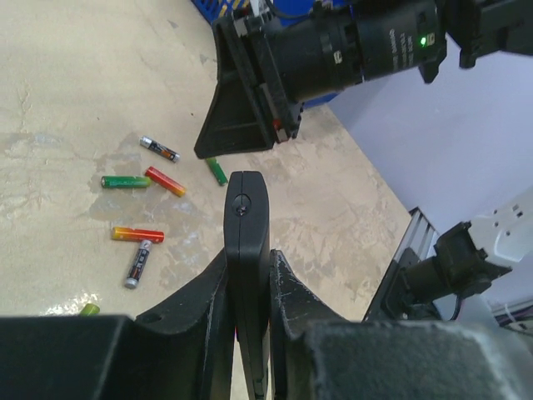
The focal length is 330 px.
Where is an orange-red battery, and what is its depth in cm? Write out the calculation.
Location: (119, 233)
Opposite edges: (111, 232), (163, 237)
Size in the image = √((163 - 111)² + (237 - 232)²) = 52 px
True size ≈ 4.3 cm
Distance from the camera = focal length × true size / size in the image = 330 × 4.3 / 52 = 27.3 cm
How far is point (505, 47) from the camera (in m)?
0.196
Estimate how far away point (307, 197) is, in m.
0.499
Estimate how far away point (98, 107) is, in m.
0.331
